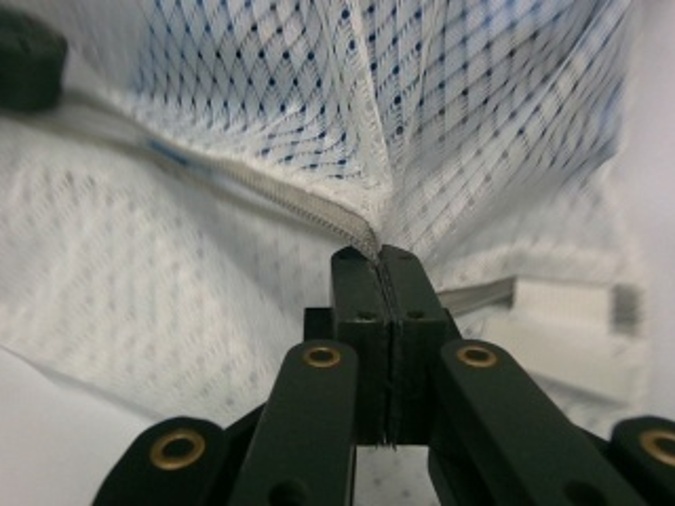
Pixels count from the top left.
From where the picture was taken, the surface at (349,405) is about 2.4 in away.
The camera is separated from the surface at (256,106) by 5.4 in.
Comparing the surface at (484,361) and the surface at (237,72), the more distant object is the surface at (237,72).
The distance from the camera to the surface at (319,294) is 4.6 in.
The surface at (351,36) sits 5.2 in from the camera.
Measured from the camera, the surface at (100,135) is 5.7 in away.
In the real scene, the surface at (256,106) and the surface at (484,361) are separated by 3.9 in, point to point.
